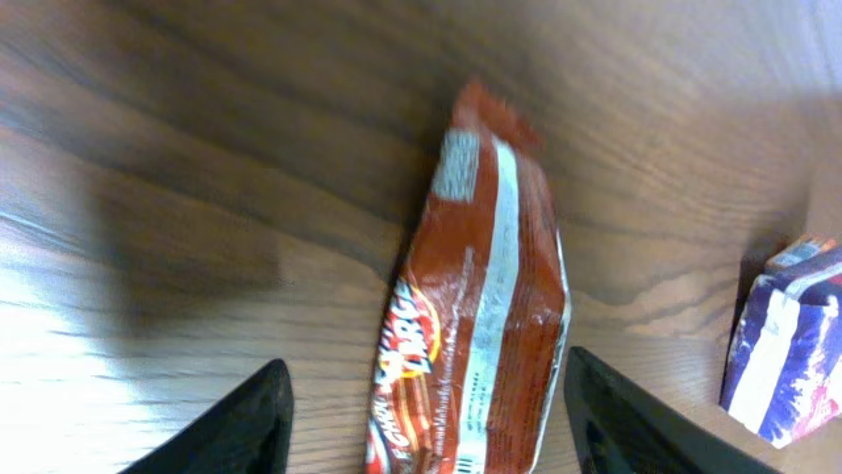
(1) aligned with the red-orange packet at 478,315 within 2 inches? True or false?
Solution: true
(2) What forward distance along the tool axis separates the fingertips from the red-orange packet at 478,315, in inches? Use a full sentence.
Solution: Looking down the gripper's axis, the fingertips are behind the red-orange packet at 478,315 by 1.2 inches.
